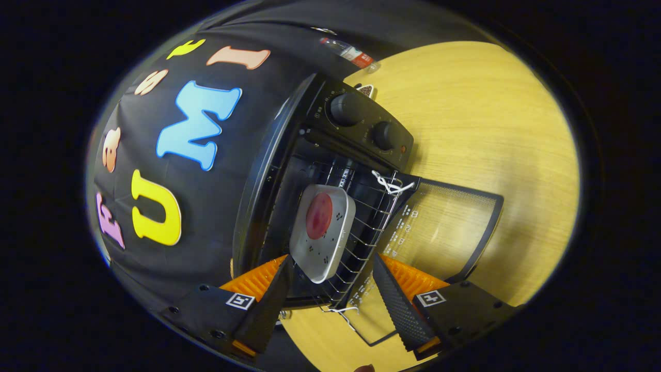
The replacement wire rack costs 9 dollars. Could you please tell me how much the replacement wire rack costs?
The replacement wire rack costs 9 dollars.
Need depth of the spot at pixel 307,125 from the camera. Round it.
about 5in
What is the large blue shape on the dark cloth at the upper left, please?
A letter M
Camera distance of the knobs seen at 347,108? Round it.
about 5in
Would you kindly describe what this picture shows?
A gripper with black and orange fingers is in front of an open black toaster oven holding a pale, rounded object with a red circle, beside a wooden surface and a dark cloth with colorful letters.
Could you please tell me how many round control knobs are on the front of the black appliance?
Two knobs
